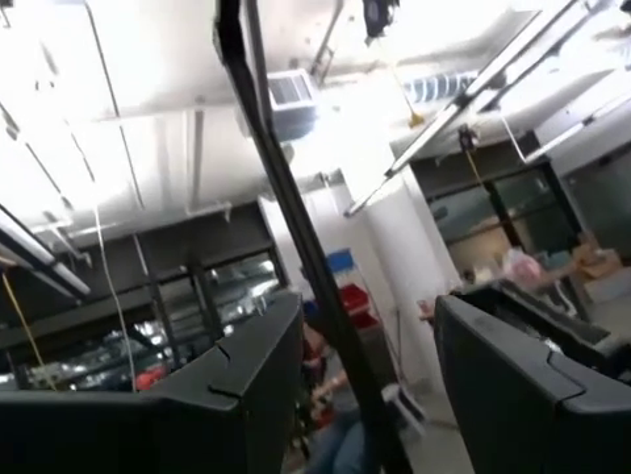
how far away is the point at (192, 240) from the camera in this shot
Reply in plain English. Estimated at 4.70 meters.
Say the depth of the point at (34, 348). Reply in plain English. It's 4.10 meters away.
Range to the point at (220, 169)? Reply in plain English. It's roughly 3.98 meters from the lens.
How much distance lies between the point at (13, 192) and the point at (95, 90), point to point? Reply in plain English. Somewhere around 1.23 meters.
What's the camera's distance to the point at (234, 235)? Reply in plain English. Roughly 4.81 meters.
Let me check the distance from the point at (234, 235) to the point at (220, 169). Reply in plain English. I'd say 1.02 meters.
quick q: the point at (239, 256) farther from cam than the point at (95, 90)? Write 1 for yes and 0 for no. 1
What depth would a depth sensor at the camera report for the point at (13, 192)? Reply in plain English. Around 3.21 meters.
